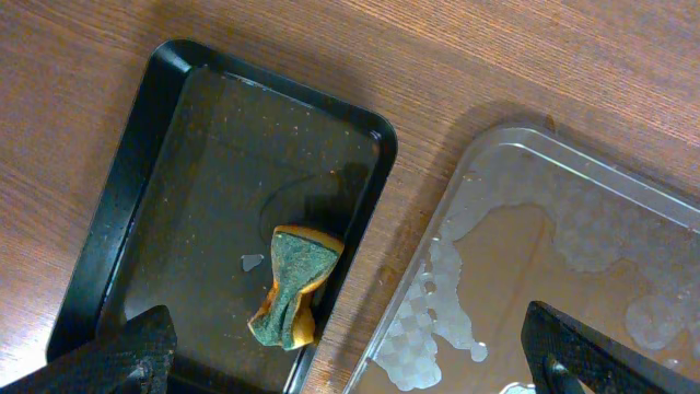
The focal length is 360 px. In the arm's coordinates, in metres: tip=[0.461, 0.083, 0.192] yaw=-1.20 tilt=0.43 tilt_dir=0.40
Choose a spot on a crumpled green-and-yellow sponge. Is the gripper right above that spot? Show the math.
Crumpled green-and-yellow sponge: pixel (291, 287)
Going straight down, the gripper lands at: (352, 233)
Gap right in the picture ≈ -0.045 m
Gap up in the picture ≈ -0.039 m
Picture right, in the arm's axes = (cos(yaw), sin(yaw)) = (cos(-1.20), sin(-1.20)) = (0.362, -0.932)
Picture up, in the arm's axes = (-sin(yaw), cos(yaw)) = (0.932, 0.362)
Move = gap right × picture right + gap up × picture up = -0.045 × (0.362, -0.932) + (-0.039) × (0.932, 0.362) = (-0.053, 0.028) m
Target = tip + move = (0.461, 0.083) + (-0.053, 0.028) = (0.408, 0.111) m
Length of the move = √((-0.053)² + 0.028²) = 0.060 m
Lined up (within 0.02 m)? 0.060 ≥ 0.02, so no
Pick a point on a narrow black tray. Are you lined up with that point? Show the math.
Narrow black tray: pixel (175, 197)
Going straight down, the gripper lands at: (352, 233)
Gap right in the picture ≈ -0.148 m
Gap up in the picture ≈ 0.026 m
Picture right, in the arm's axes = (cos(yaw), sin(yaw)) = (cos(-1.20), sin(-1.20)) = (0.362, -0.932)
Picture up, in the arm's axes = (-sin(yaw), cos(yaw)) = (0.932, 0.362)
Move = gap right × picture right + gap up × picture up = -0.148 × (0.362, -0.932) + 0.026 × (0.932, 0.362) = (-0.029, 0.147) m
Target = tip + move = (0.461, 0.083) + (-0.029, 0.147) = (0.432, 0.230) m
Length of the move = √((-0.029)² + 0.147²) = 0.150 m
Lined up (within 0.02 m)? 0.150 ≥ 0.02, so no
